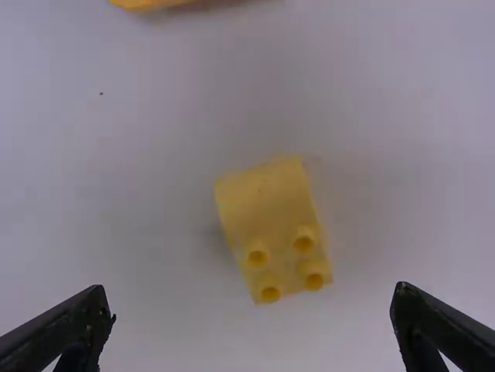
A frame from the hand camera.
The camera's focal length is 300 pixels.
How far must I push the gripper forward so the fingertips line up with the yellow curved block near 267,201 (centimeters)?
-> 1.8 centimeters
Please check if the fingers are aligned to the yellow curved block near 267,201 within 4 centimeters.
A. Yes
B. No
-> A. Yes
